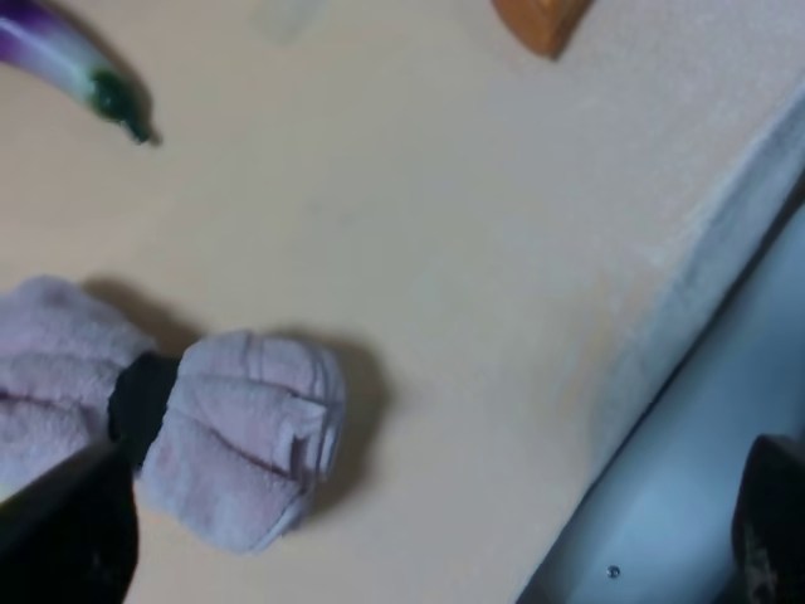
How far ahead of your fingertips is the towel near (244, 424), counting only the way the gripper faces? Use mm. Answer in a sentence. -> It's 187 millimeters.
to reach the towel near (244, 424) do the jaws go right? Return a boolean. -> False
